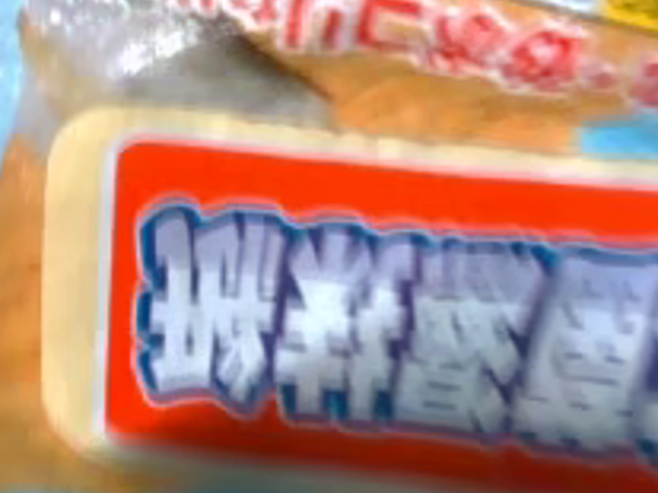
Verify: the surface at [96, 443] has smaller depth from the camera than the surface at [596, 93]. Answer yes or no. No
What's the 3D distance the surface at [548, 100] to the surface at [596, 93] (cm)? About 0.5cm
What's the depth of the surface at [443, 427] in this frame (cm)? About 12.7cm
